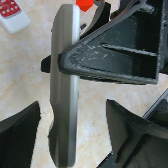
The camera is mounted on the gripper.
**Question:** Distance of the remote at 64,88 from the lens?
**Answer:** 4.4 inches.

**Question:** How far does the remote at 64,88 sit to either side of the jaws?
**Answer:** Left by 0.3 inches.

